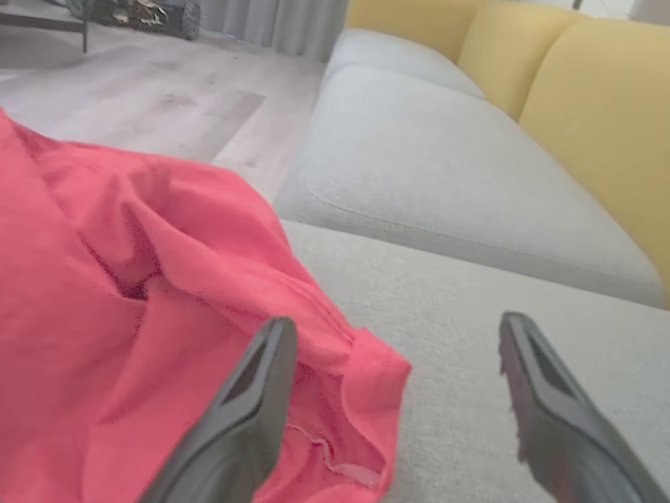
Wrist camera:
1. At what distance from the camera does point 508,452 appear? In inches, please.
10.2 inches
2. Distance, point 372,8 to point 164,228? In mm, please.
2845 millimeters
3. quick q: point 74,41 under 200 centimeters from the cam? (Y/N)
N
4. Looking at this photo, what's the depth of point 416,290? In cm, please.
40.0 centimeters
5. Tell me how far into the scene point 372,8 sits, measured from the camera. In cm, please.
275.2 centimeters
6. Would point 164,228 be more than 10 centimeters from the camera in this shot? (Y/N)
Y
